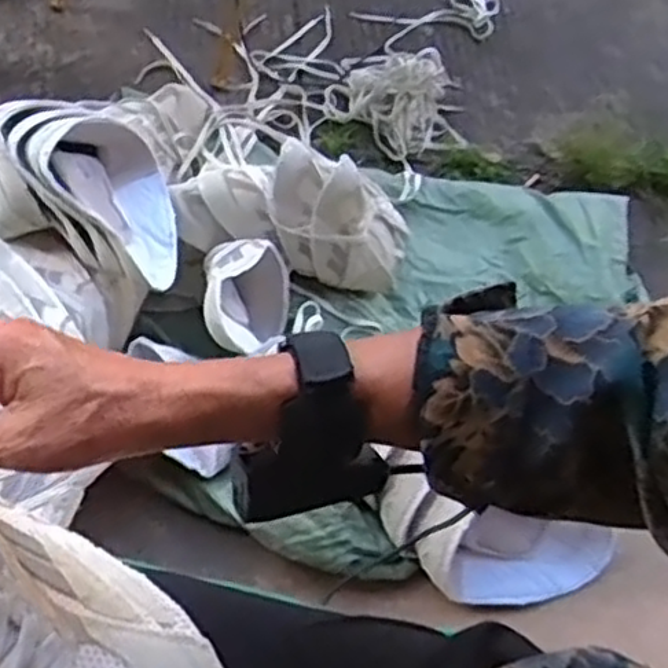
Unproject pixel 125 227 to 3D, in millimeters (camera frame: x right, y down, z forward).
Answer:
(-208, -106, 848)

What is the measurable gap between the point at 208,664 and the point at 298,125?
2.451ft

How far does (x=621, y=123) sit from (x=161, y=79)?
552 mm

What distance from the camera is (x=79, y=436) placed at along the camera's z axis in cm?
32.9

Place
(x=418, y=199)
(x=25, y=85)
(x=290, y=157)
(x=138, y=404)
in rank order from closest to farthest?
1. (x=138, y=404)
2. (x=290, y=157)
3. (x=418, y=199)
4. (x=25, y=85)

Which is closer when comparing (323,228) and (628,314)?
(628,314)

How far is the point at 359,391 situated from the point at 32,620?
0.170 metres

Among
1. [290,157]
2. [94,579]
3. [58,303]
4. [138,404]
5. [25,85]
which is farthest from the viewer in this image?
[25,85]

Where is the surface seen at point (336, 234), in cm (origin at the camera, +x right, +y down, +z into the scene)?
(0.1, -10.4, 90.2)

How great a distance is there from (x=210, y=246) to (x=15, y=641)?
588 mm

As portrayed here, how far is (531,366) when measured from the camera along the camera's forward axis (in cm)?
34.2

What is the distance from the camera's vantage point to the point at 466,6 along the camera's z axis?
104.3cm

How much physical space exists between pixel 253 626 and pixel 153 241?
0.495 meters

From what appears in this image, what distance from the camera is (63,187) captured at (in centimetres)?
80.7

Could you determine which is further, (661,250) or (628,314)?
(661,250)

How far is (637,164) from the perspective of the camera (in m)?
0.915

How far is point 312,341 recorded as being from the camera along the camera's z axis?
14.11 inches

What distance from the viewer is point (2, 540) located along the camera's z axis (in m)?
0.394

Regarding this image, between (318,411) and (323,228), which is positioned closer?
(318,411)

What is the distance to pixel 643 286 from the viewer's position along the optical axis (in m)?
0.912

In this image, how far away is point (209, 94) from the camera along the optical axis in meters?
1.069

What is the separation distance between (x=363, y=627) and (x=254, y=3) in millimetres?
872

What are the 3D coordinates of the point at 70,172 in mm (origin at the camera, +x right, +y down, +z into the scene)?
(-259, -159, 831)
